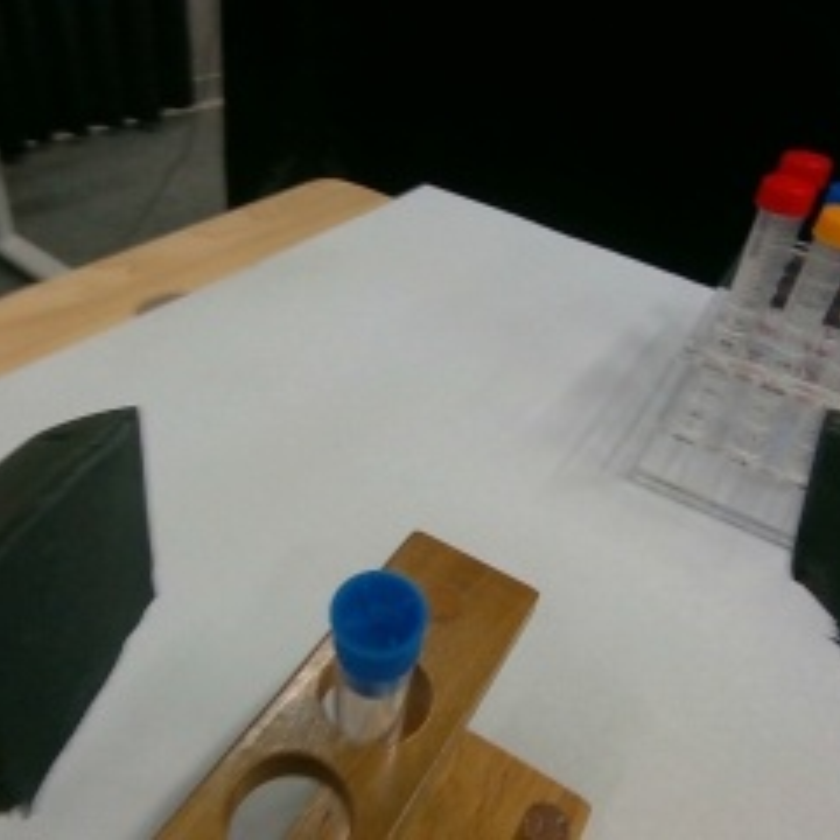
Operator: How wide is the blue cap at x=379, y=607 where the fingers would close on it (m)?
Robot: 0.015
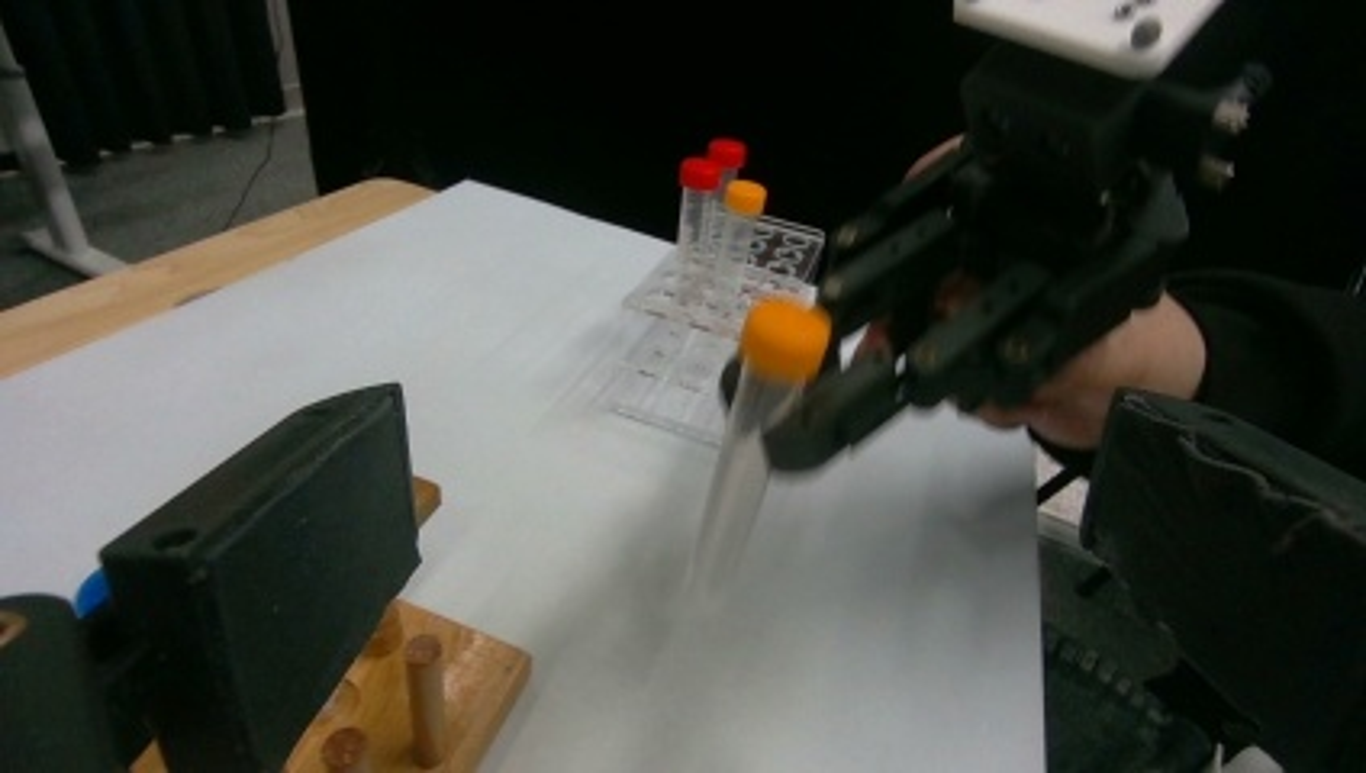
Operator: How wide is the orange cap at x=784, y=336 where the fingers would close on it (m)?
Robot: 0.020
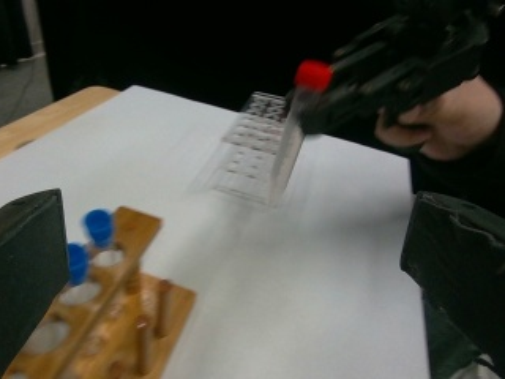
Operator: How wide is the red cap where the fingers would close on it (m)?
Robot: 0.021
